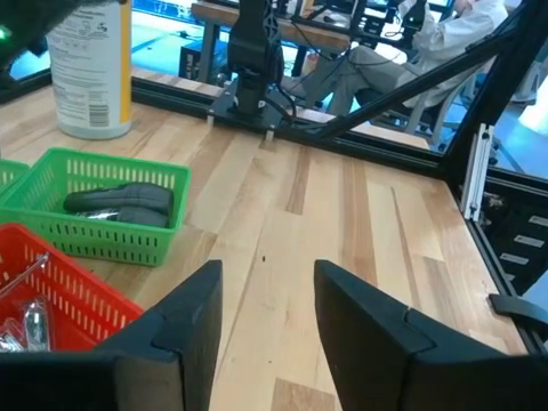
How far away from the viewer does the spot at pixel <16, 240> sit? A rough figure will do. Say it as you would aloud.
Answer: Twenty-seven centimetres.
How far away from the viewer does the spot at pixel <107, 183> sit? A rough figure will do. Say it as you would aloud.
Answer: Thirty-nine centimetres.
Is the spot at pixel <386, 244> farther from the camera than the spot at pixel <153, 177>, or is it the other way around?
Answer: The spot at pixel <386, 244>.
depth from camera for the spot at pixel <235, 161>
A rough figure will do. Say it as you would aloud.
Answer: Fifty-five centimetres.
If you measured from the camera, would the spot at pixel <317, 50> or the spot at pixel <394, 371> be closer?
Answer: The spot at pixel <394, 371>.
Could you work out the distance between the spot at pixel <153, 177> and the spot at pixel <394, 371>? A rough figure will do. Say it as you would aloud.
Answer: Thirty-seven centimetres.
